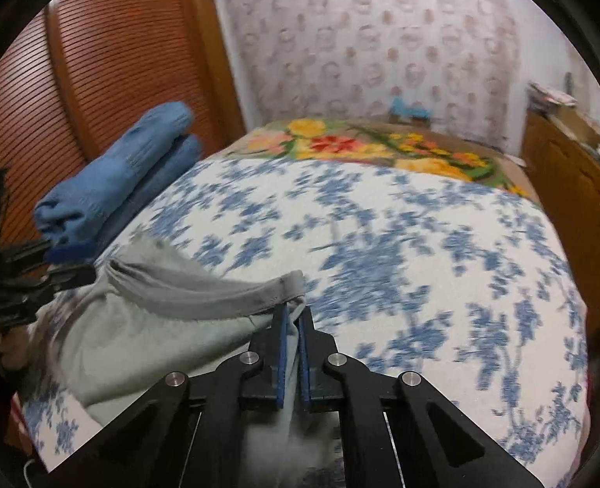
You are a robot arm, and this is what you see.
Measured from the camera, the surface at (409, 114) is 1416 millimeters away.
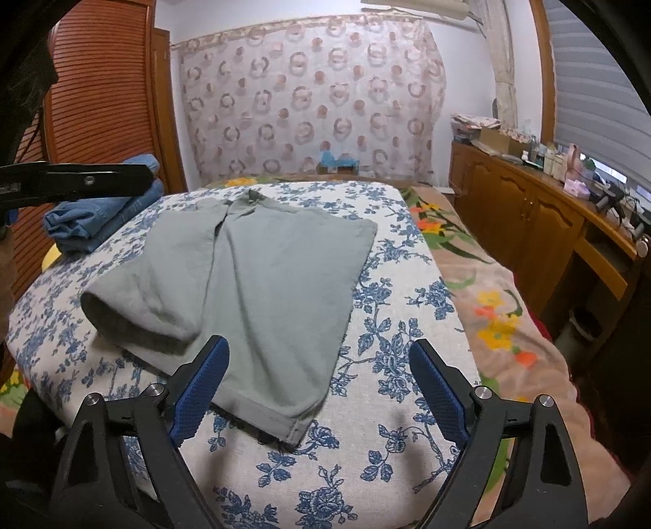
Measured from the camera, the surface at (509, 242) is 1112 millimeters away.
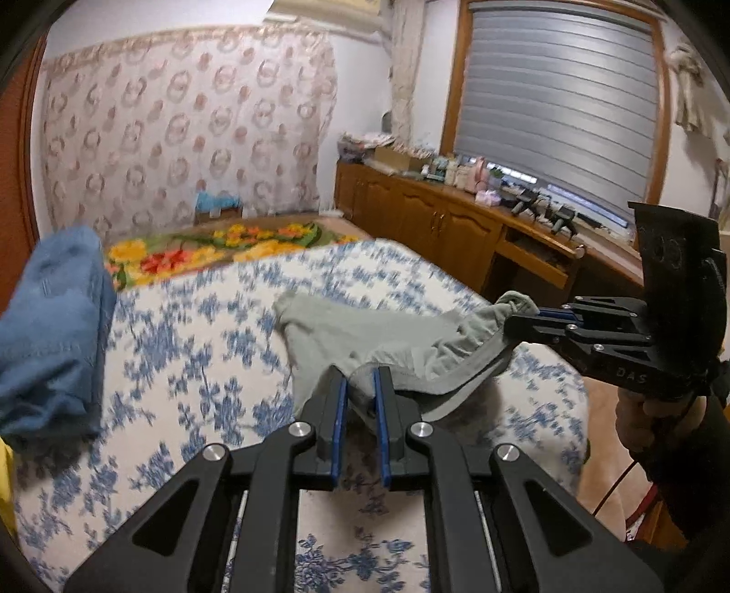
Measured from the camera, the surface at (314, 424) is 82 millimeters away.
